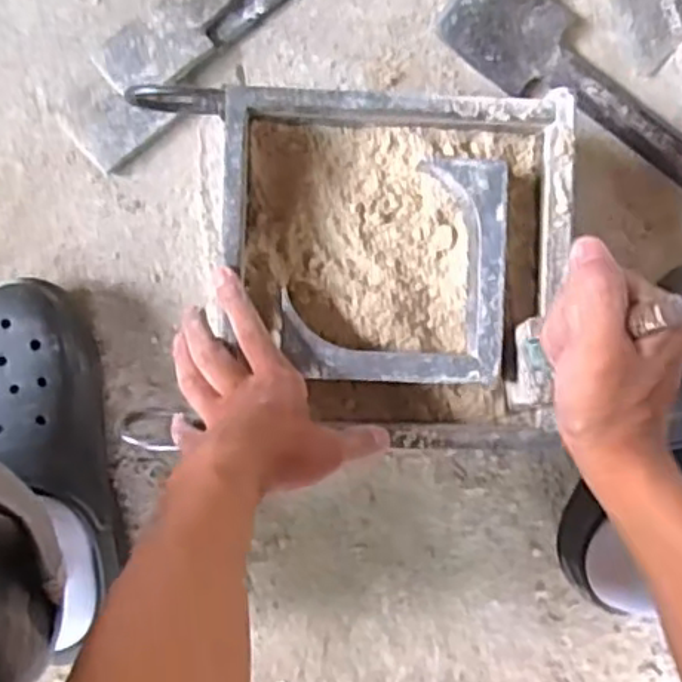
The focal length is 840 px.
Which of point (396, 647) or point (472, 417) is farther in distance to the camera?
point (396, 647)

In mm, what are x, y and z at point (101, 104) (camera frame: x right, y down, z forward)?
(-188, -186, 653)

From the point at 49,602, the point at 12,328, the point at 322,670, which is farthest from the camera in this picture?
the point at 322,670

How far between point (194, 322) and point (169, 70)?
0.750 feet

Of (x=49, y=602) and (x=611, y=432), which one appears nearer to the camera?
(x=611, y=432)

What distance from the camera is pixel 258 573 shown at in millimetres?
659

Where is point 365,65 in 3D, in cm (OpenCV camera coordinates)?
(2.0, -22.1, 66.2)

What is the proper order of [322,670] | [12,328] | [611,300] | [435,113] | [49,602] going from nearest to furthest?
[611,300] < [49,602] < [435,113] < [12,328] < [322,670]

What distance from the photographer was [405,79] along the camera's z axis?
667mm

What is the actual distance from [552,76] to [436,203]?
0.555 feet

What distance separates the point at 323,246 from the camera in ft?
1.891

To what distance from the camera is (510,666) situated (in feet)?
2.174

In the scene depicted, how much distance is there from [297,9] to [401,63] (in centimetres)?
9.6

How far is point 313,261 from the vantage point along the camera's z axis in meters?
0.575

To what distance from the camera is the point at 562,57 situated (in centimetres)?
65.1

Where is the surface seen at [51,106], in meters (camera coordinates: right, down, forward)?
(-0.228, -0.185, 0.655)

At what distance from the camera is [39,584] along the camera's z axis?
1.510 feet

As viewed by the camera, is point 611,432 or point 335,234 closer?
point 611,432

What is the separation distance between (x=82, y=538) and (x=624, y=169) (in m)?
0.493

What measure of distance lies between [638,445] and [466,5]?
0.406 metres

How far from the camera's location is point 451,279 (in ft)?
1.909

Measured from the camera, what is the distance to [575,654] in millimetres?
667

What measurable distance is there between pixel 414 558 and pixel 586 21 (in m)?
0.454
